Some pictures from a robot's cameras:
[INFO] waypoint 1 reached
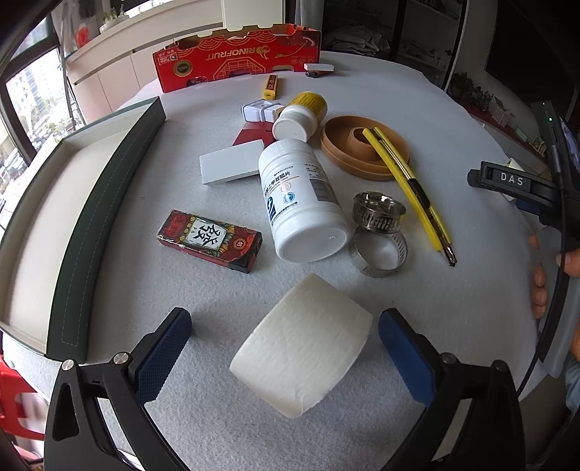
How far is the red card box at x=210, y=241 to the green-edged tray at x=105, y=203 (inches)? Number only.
4.0
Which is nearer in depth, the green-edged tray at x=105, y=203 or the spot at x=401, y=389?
spot at x=401, y=389
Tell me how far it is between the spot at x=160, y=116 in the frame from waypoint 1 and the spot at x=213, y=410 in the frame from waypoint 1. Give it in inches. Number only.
11.5
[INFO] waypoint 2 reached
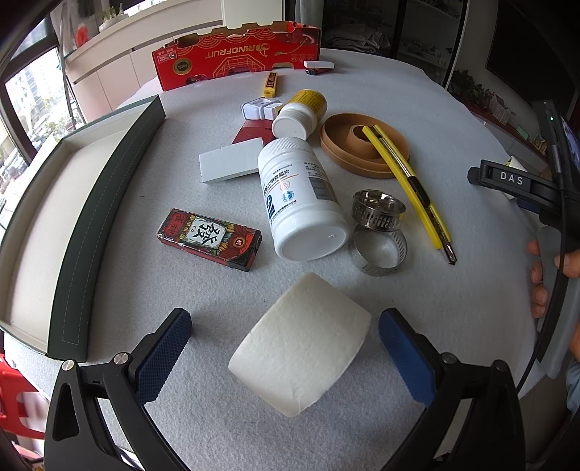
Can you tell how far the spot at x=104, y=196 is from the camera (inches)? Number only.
5.0
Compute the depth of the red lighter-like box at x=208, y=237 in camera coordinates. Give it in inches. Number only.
4.8
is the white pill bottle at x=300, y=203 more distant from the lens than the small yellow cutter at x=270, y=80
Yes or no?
no
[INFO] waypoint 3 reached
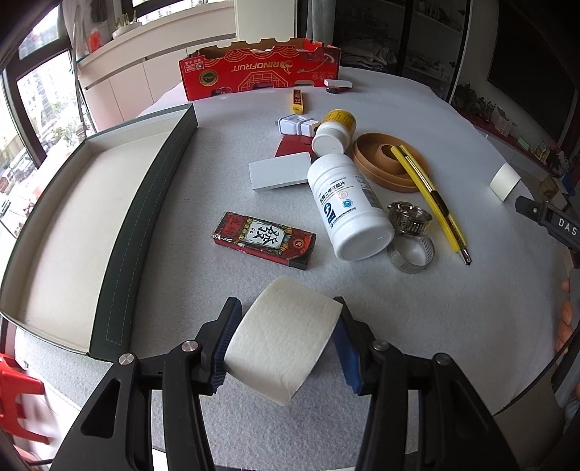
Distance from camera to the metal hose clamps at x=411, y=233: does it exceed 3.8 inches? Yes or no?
yes
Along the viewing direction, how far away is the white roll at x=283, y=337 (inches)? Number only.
3.0
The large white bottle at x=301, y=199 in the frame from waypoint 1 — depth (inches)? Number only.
4.0
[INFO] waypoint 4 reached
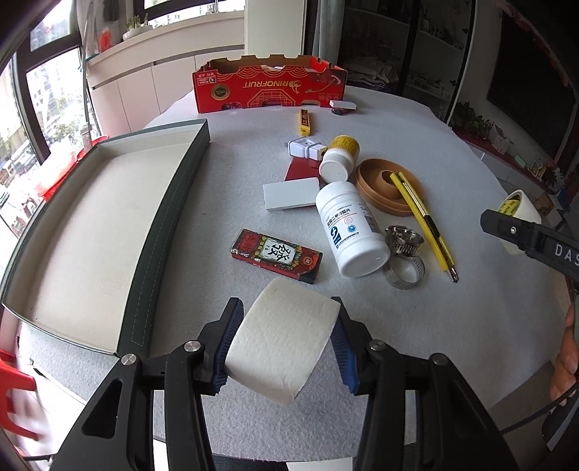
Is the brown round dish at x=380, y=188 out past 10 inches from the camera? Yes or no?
no
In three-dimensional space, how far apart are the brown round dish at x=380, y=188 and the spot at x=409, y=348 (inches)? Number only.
6.3
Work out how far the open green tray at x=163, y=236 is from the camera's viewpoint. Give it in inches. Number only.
6.1
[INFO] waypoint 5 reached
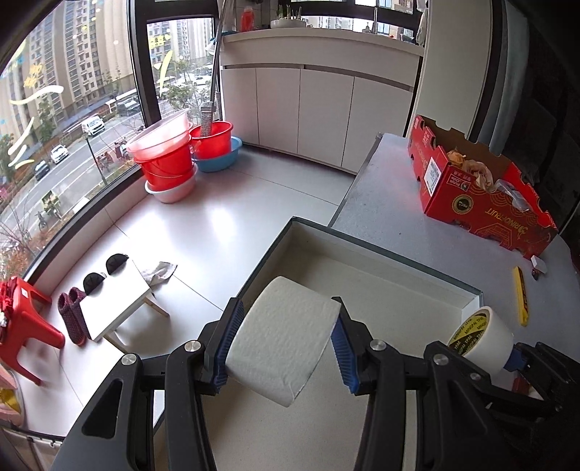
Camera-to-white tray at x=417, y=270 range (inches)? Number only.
6.9
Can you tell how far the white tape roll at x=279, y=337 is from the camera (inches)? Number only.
3.1
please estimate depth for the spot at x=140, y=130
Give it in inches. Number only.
38.8
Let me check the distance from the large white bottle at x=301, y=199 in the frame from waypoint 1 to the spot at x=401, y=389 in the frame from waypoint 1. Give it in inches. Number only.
4.5
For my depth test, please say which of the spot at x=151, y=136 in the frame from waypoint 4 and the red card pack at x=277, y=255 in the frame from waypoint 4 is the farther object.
spot at x=151, y=136 in the frame from waypoint 4
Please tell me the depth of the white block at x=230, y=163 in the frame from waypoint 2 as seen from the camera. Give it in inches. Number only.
5.7
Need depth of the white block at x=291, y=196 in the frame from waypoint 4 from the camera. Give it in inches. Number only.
7.4
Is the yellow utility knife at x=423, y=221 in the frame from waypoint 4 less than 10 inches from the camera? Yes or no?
yes
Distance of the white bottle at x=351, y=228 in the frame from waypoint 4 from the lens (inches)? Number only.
5.6
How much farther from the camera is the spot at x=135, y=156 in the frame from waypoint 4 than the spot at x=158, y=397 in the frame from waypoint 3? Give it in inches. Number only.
6.3
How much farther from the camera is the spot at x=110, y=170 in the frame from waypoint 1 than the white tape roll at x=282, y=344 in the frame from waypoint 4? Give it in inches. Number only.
2.2
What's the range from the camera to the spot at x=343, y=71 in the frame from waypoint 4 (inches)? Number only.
12.4
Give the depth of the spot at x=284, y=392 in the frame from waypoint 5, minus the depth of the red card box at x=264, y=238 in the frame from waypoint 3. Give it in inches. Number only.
-2.8
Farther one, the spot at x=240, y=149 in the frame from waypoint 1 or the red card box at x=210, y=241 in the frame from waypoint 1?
spot at x=240, y=149 in the frame from waypoint 1
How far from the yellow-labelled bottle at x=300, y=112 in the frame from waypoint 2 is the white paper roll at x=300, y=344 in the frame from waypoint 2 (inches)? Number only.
6.6
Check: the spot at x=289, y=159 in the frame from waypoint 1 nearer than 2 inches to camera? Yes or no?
no
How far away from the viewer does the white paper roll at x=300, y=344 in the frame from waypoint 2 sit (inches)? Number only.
2.7
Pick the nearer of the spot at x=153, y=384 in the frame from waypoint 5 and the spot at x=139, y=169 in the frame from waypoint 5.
spot at x=153, y=384 in the frame from waypoint 5
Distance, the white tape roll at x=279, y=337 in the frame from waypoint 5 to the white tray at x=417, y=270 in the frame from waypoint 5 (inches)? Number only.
6.2
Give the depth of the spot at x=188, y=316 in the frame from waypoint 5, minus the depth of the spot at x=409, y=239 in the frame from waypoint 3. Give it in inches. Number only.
22.4
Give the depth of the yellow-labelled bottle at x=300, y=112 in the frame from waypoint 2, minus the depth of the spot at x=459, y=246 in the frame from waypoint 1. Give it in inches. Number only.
0.9
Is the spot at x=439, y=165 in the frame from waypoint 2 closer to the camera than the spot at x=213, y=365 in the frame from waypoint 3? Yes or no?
no
